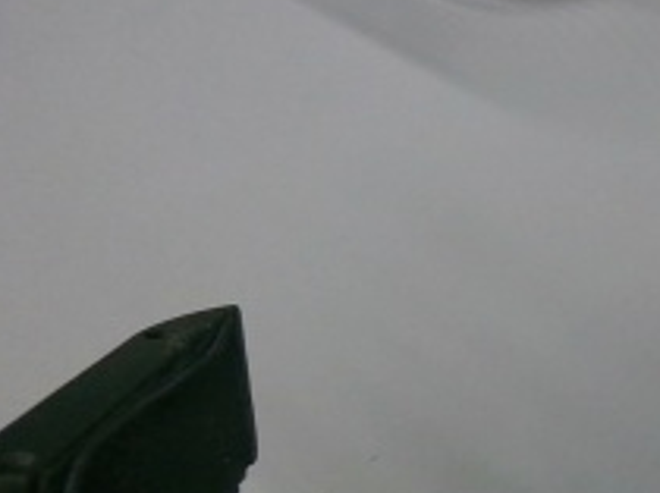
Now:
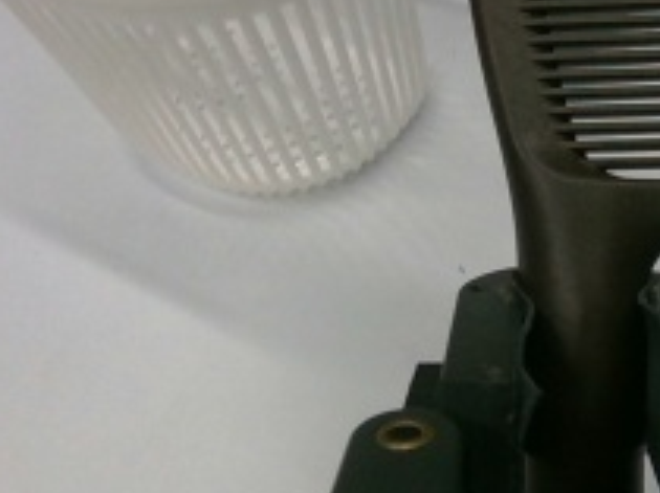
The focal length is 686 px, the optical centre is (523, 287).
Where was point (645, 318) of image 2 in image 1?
on the gripper
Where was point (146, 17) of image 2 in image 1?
out of view
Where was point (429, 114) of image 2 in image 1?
out of view
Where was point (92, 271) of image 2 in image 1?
[341, 31]
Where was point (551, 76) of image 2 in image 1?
moved
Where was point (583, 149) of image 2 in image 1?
moved
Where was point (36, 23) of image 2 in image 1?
out of view
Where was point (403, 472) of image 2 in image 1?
on the gripper
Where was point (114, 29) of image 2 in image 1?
out of view
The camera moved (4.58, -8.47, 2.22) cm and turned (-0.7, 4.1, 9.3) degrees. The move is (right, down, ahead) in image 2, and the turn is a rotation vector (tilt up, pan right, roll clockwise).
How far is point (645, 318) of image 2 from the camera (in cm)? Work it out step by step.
Match in image 1: it moves with the camera, so can't triangulate
Depth ≈ 8.3 cm
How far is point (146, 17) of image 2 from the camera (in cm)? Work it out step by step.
Match in image 1: out of view, so can't triangulate
Depth ≈ 17.3 cm
